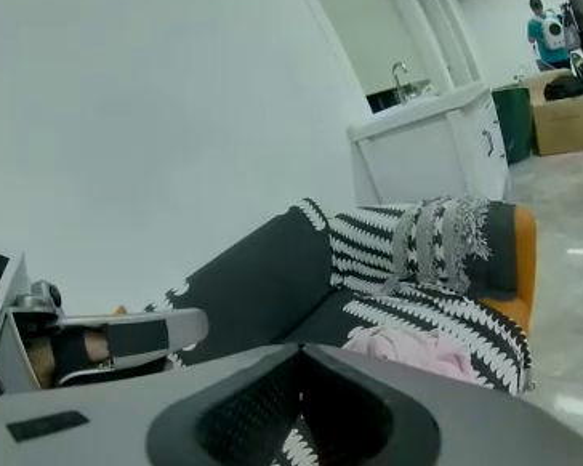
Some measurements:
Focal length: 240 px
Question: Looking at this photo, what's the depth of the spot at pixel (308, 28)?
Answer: ~86.7 cm

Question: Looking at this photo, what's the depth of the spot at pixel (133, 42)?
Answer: ~53.3 cm

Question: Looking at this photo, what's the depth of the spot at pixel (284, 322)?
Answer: ~68.4 cm

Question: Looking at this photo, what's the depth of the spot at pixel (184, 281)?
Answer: ~62.7 cm

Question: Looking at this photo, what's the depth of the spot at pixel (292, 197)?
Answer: ~84.1 cm

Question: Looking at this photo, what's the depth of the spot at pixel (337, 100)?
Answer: ~95.8 cm

